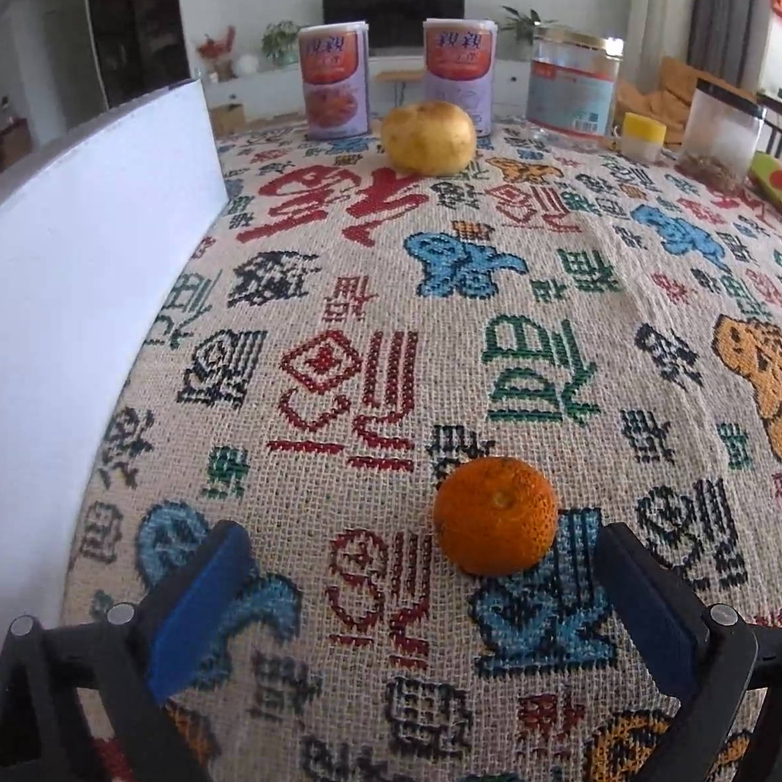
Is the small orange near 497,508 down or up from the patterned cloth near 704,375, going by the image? Down
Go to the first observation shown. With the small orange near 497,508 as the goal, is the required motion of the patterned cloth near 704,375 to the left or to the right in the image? Left
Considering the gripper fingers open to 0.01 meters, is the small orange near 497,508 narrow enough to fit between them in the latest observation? No
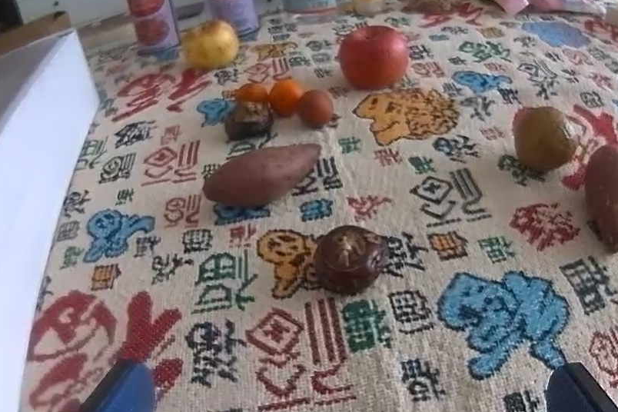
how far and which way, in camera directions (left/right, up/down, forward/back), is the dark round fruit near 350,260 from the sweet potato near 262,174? Right by 0.058 meters; down by 0.053 meters; back by 0.053 meters
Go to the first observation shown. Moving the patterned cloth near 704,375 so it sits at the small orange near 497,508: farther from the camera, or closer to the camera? Closer
